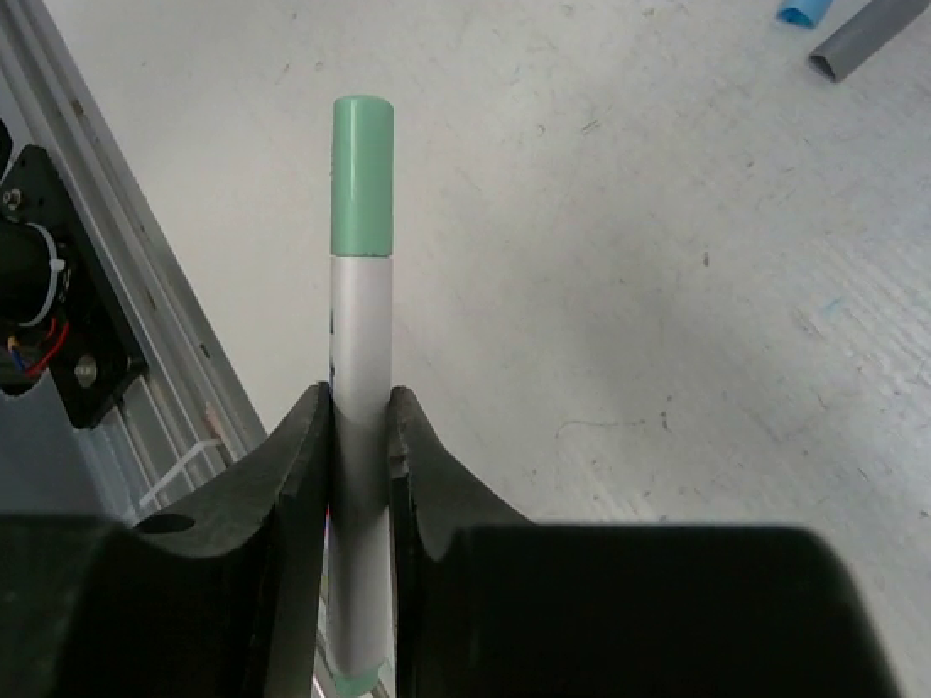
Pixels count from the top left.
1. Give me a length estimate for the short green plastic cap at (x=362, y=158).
3.0 cm
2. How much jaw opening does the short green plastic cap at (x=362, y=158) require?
1.2 cm
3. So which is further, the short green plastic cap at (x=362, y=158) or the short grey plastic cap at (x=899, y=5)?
the short grey plastic cap
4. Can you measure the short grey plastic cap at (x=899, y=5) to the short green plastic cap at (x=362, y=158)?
18.2 cm
